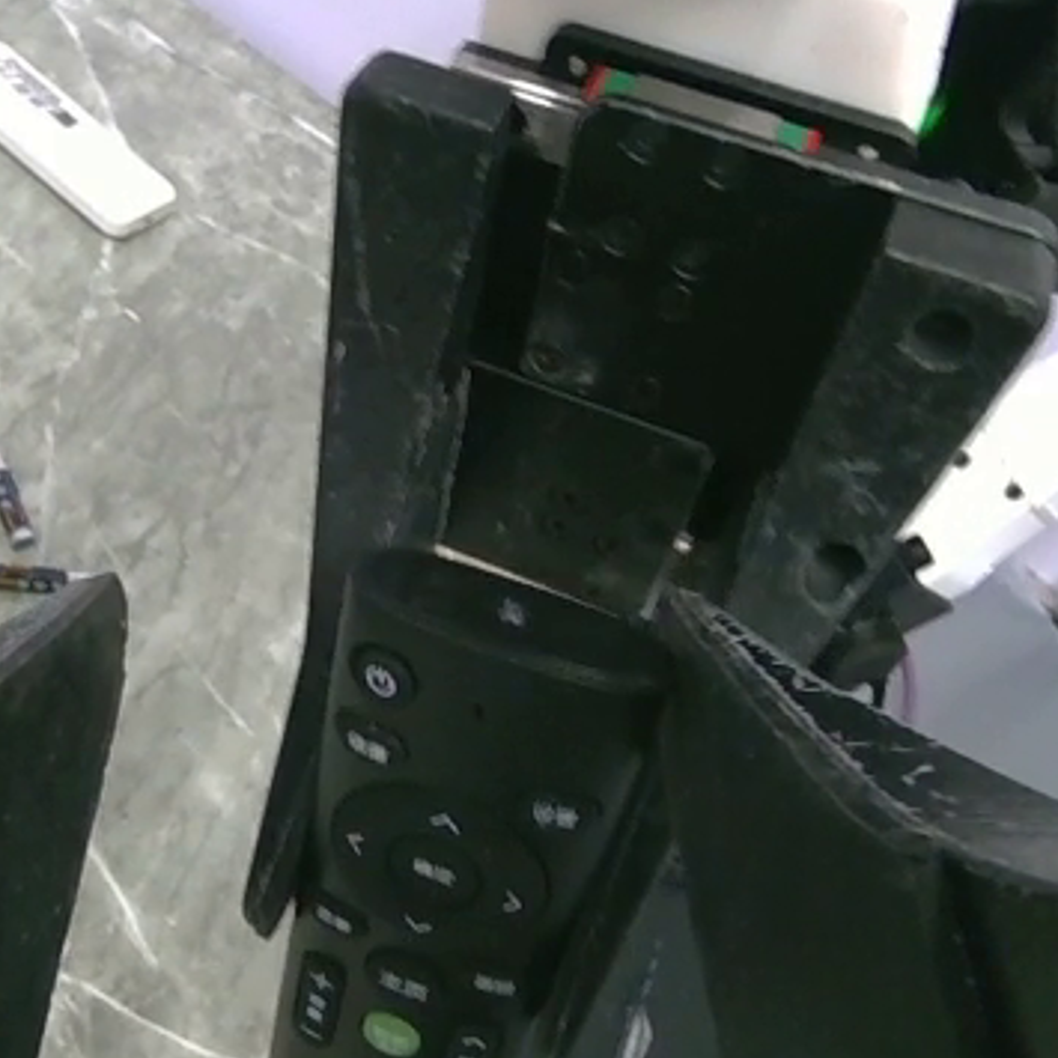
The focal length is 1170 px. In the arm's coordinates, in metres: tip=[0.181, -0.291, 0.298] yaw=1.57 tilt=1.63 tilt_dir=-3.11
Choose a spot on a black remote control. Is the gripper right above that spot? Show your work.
Black remote control: at (493, 704)
Going straight down, the gripper lands at: (388, 611)
Error right in the image: about 0.011 m
Error up in the image: about -0.014 m
Image right, in the arm's axes = (cos(yaw), sin(yaw)) = (cos(1.57), sin(1.57)) = (0.001, 1.000)
Image up, in the arm's axes = (-sin(yaw), cos(yaw)) = (-1.000, 0.001)
Move = error right * image right + error up * image up = 0.011 * (0.001, 1.000) + (-0.014) * (-1.000, 0.001) = (0.014, 0.011) m
New position = tip + move = (0.181, -0.291) + (0.014, 0.011) = (0.195, -0.280) m
Length of the move = sqrt(0.014^2 + 0.011^2) = 0.018 m
Lined up (within 0.02 m)? 0.018 < 0.02, so yes
